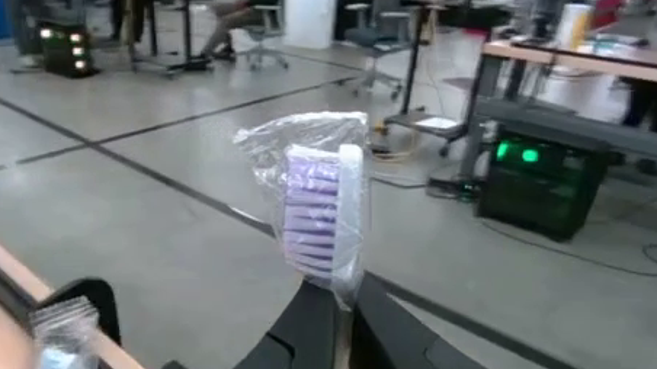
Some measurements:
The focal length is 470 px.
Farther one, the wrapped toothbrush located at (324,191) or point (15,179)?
point (15,179)

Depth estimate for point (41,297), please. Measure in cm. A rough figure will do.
42 cm

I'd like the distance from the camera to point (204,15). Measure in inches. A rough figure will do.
219 in

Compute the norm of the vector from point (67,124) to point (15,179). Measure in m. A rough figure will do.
0.91 m

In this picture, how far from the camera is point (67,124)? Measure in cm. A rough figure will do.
323 cm

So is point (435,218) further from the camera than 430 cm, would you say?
no

